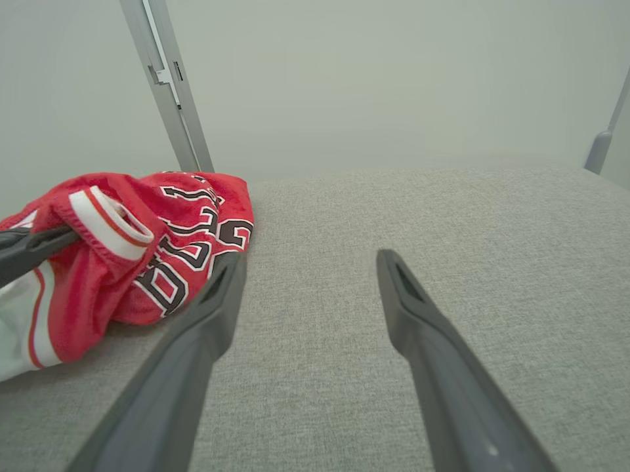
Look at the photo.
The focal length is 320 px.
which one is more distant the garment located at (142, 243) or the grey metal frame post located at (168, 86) the grey metal frame post
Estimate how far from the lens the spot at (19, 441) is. 173mm
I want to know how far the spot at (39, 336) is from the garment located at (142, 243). 81mm
